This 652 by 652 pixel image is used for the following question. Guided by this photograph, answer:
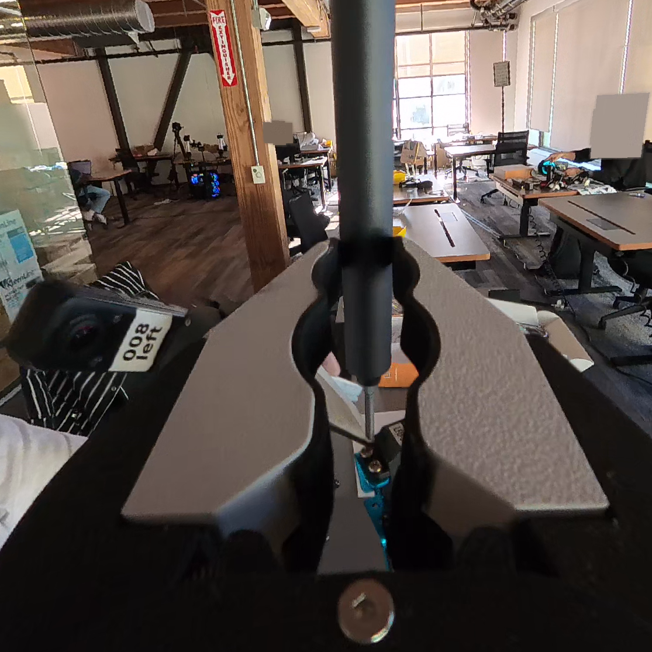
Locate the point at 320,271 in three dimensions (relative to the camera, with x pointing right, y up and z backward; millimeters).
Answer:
(-1, 14, -116)

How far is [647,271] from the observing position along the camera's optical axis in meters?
2.461

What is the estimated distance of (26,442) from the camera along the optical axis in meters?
0.451

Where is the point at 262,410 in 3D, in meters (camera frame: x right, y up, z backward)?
(-0.010, -0.013, -0.082)

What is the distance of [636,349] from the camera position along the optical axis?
2.710 meters

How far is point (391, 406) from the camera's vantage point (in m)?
1.424

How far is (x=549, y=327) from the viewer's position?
1.584 m

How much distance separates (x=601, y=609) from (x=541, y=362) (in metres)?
0.043

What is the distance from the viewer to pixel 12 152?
10.326 ft

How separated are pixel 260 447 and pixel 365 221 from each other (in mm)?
78

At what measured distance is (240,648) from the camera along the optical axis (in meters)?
0.052

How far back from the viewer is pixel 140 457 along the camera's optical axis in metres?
0.077

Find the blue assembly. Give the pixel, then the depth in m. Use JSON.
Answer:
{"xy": [375, 474], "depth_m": 0.208}

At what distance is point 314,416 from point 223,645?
3.4cm

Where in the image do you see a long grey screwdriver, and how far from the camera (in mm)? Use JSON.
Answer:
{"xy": [359, 25], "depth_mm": 105}
